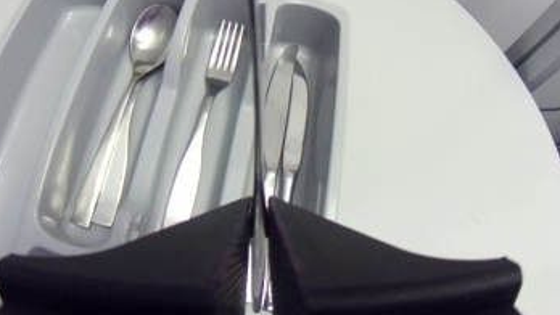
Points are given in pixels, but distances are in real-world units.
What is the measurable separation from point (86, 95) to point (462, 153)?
0.344m

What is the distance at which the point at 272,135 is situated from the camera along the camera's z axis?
0.971ft

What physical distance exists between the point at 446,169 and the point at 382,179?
7.2cm

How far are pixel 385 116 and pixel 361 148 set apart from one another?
0.145 feet

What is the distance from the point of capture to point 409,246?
293 mm

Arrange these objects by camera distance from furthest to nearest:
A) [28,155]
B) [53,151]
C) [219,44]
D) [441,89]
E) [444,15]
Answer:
1. [444,15]
2. [441,89]
3. [219,44]
4. [28,155]
5. [53,151]

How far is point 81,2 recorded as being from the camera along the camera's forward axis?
298 mm

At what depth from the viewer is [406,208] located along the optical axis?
30.4 cm

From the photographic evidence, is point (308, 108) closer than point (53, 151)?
No

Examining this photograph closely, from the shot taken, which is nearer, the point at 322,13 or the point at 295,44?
the point at 322,13

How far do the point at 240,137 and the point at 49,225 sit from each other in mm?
154

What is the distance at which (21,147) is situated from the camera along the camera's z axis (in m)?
0.252

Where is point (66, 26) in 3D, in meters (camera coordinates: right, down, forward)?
(-0.210, -0.124, 0.299)

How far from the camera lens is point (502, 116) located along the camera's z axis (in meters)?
0.366

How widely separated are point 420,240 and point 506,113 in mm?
200

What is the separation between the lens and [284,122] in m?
0.302

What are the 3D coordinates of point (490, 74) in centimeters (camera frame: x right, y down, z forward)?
(25.7, -9.3, 38.6)

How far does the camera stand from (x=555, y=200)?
34.3cm

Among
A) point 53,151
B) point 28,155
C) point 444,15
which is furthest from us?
point 444,15

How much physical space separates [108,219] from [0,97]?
138 millimetres

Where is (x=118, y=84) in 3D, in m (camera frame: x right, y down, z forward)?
(-0.139, -0.060, 0.288)

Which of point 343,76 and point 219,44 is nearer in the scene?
point 343,76

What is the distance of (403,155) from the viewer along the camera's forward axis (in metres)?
0.322
